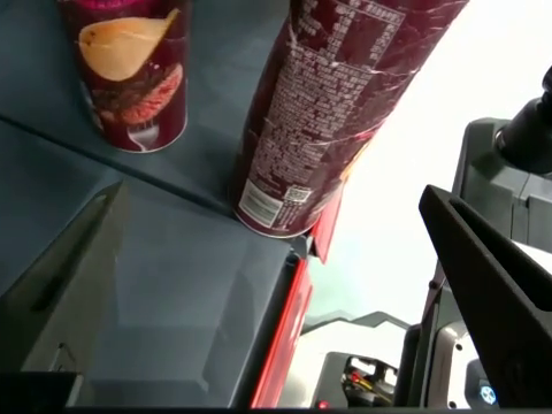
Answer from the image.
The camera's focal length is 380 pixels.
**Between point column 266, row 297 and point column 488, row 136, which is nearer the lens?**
point column 266, row 297

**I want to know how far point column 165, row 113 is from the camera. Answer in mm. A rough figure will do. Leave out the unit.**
242

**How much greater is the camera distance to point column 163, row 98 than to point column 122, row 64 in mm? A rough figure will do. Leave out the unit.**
32

